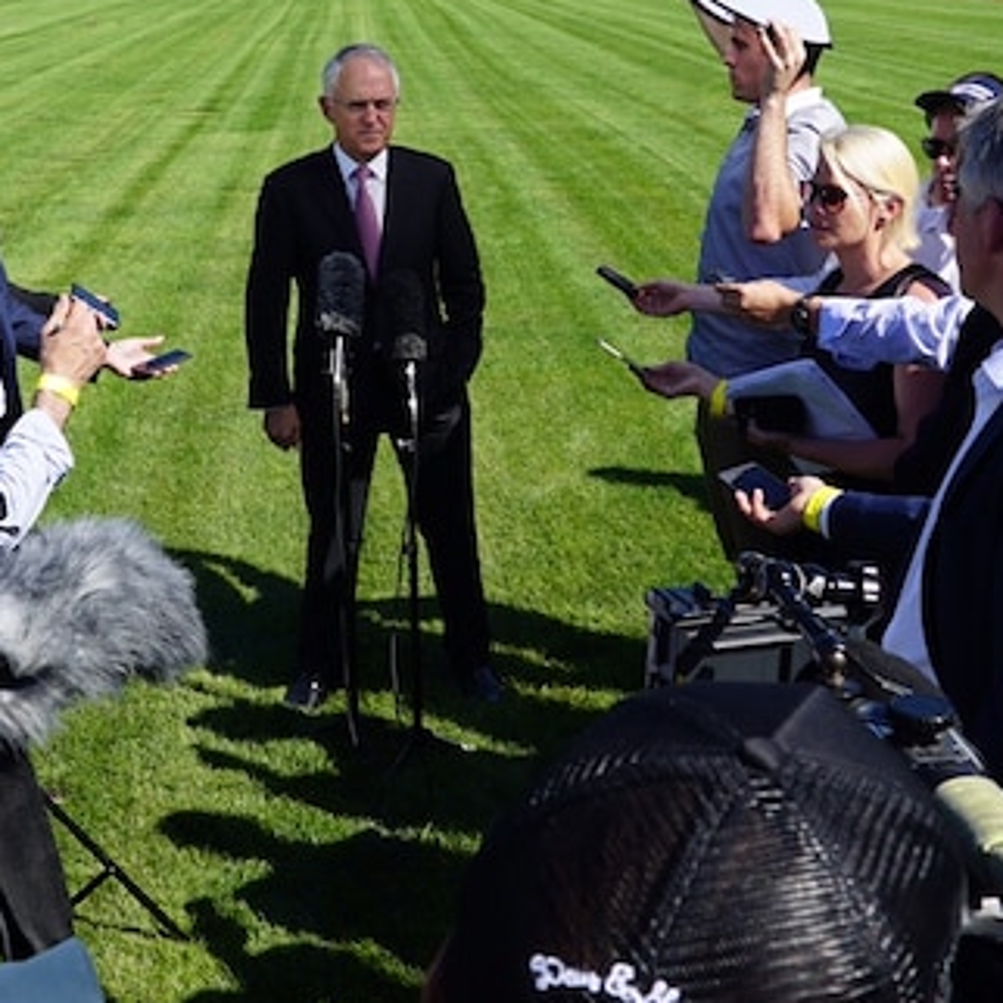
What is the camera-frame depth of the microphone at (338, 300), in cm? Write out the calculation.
Edges: (342, 251), (339, 337)
Physical size across the line of sight ~ 28.7 cm
Size in the image = sqrt((342 - 339)**2 + (337 - 251)**2) = 86 px
Focal length ~ 1540 px
Depth = focal length * physical size / size in the image = 1540 * 28.7 / 86 = 513.9 cm
